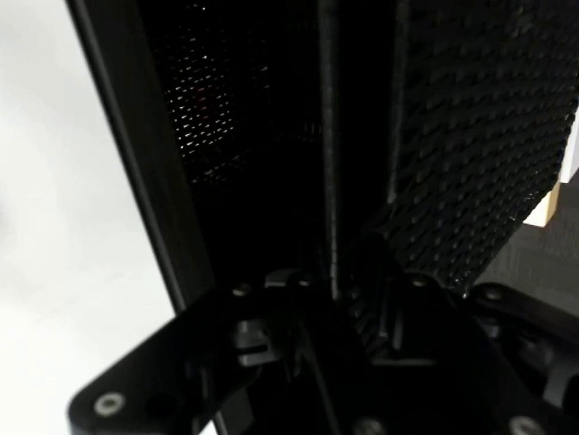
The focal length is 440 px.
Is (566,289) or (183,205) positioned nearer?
(183,205)

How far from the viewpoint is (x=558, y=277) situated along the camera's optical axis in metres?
1.430

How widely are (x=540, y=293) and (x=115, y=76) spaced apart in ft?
5.397

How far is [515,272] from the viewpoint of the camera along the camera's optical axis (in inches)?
59.57

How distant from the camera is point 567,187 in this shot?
4.248 feet

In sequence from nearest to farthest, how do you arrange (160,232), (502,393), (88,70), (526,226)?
(502,393) → (88,70) → (160,232) → (526,226)

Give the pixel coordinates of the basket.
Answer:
(481, 121)

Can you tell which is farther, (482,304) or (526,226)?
(526,226)

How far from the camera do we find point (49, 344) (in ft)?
0.420

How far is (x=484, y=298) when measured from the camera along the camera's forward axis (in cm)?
12.3

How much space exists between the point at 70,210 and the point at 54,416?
0.067 m

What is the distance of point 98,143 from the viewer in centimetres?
12.4

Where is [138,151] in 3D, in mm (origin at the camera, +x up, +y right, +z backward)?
(20, -45, -130)

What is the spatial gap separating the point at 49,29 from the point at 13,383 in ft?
0.322

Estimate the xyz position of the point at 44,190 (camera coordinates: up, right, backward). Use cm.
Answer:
(0.7, -6.7, -11.7)

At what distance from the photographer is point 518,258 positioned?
4.862ft

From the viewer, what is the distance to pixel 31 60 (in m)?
0.107

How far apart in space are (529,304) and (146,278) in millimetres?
115
